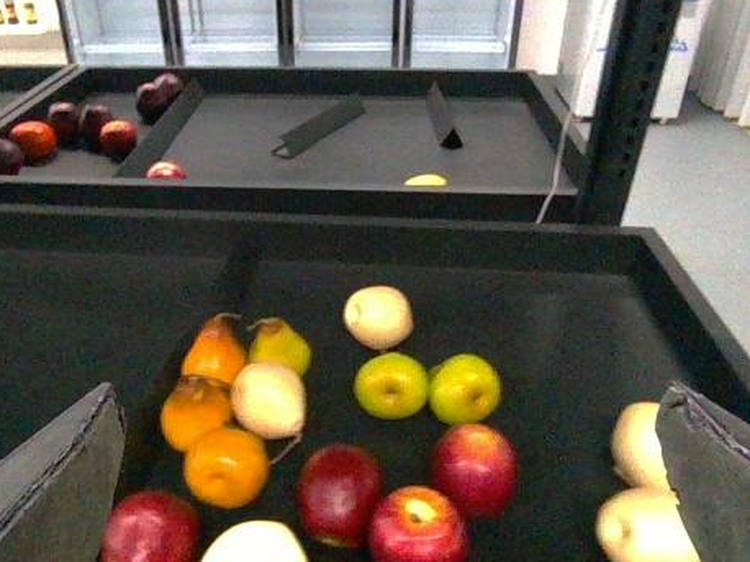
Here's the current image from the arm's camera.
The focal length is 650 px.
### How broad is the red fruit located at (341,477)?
7.0 cm

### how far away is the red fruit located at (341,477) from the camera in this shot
57.7 cm

